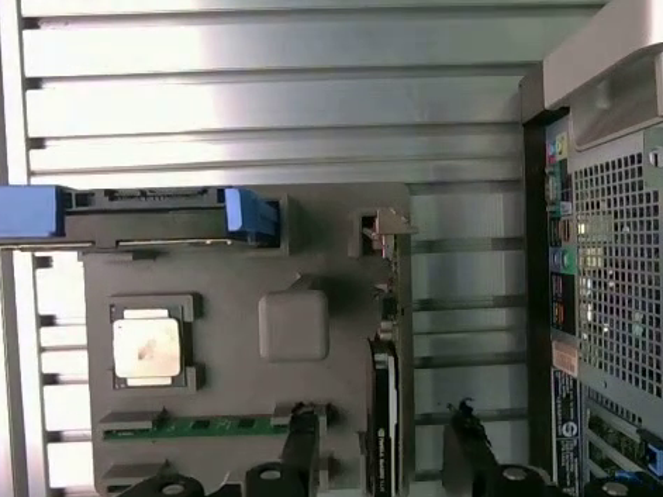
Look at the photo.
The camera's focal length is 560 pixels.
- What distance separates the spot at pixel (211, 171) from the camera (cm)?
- 38.2 cm.
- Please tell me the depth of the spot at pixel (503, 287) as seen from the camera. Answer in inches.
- 14.9 in.
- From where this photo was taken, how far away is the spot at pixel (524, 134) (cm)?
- 36.0 cm.
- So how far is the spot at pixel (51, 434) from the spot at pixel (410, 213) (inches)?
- 11.5 in.
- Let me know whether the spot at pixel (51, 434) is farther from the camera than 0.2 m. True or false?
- True.
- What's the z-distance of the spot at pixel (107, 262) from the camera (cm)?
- 37.4 cm.
